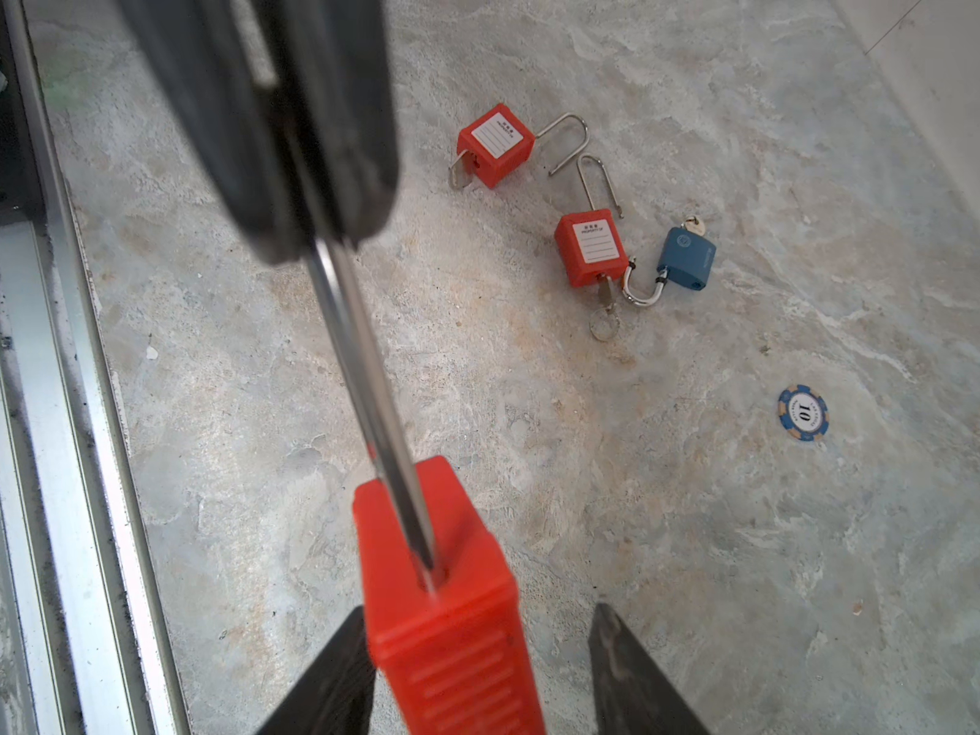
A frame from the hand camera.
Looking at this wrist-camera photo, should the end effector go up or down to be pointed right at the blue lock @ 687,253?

up

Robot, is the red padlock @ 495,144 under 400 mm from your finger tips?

yes

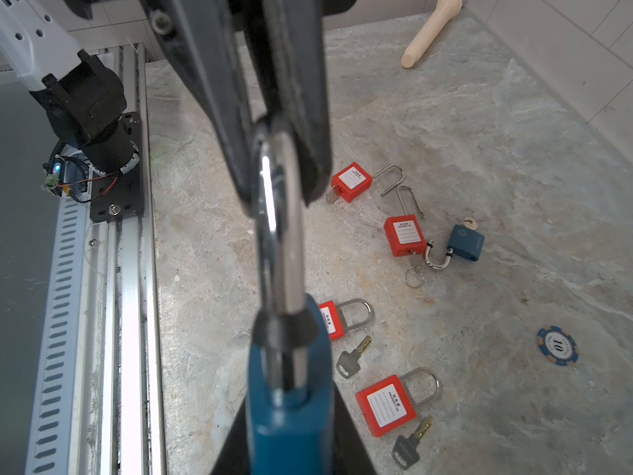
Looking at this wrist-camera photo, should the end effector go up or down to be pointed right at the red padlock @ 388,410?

down

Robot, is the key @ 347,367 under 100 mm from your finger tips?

no

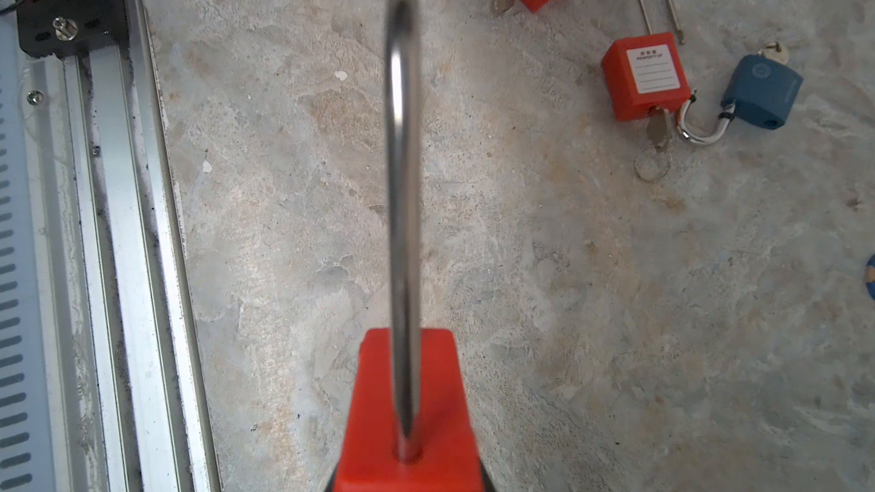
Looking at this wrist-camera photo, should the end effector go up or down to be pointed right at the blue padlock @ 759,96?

up

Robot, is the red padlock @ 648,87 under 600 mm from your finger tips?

yes

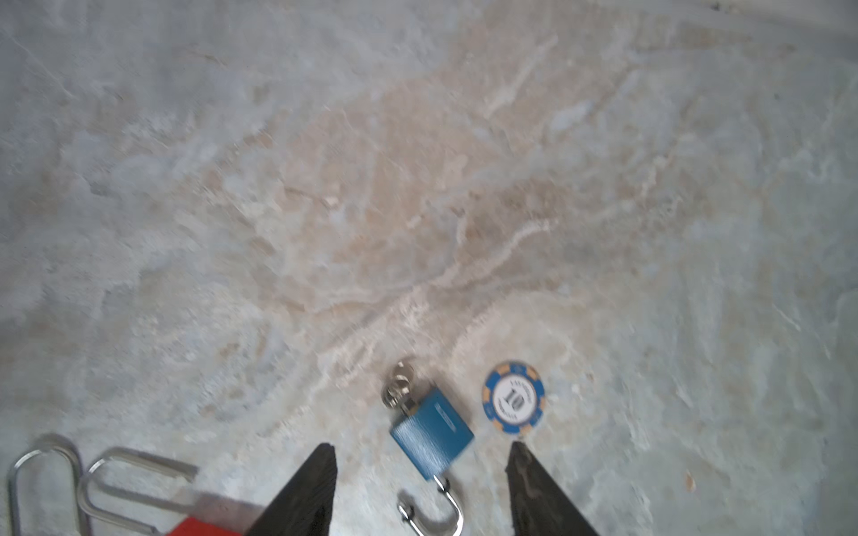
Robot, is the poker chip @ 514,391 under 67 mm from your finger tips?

no

